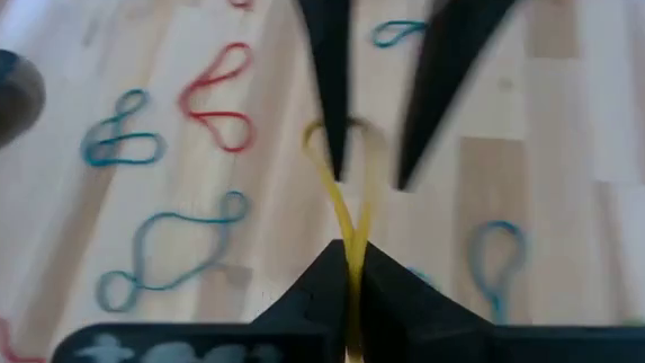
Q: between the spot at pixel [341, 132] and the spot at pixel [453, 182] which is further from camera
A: the spot at pixel [453, 182]
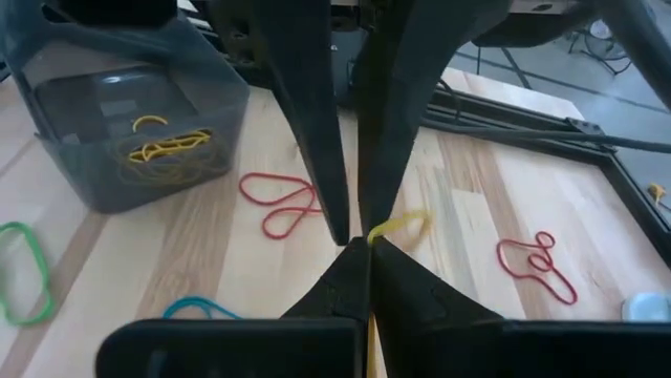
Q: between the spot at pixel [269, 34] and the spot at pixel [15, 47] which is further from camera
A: the spot at pixel [15, 47]
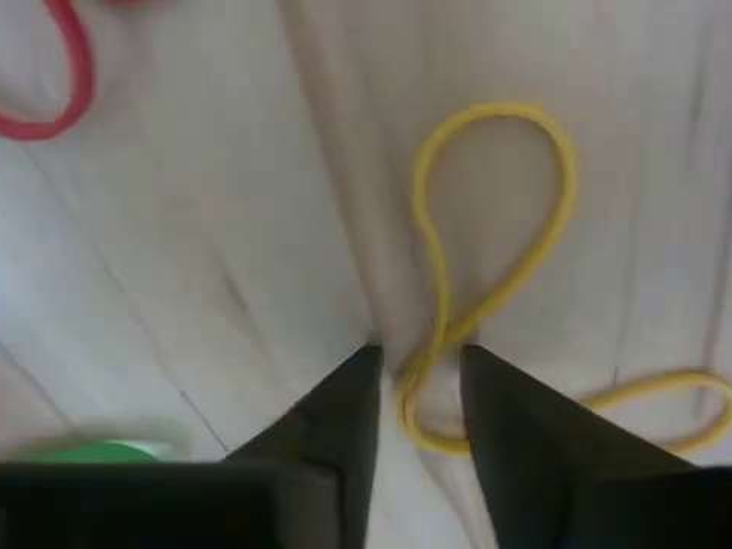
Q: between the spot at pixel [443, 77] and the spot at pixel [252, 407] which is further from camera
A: the spot at pixel [252, 407]
